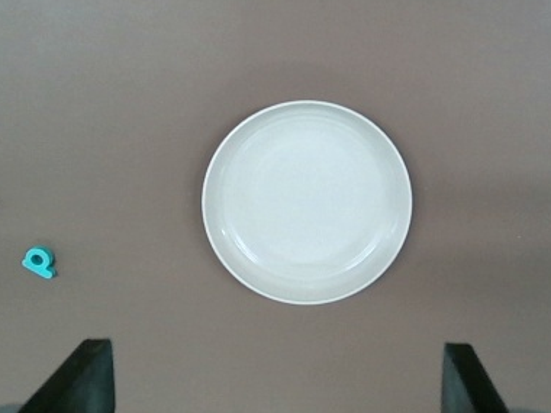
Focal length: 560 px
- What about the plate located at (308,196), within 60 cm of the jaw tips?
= yes
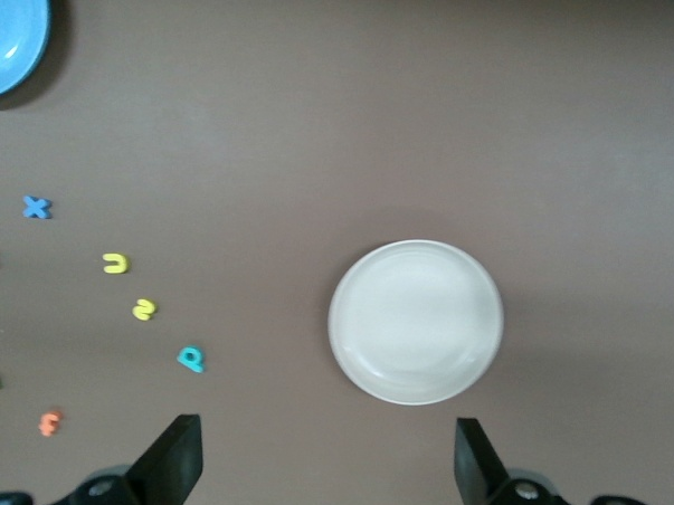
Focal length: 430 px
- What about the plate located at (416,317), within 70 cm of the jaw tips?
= yes
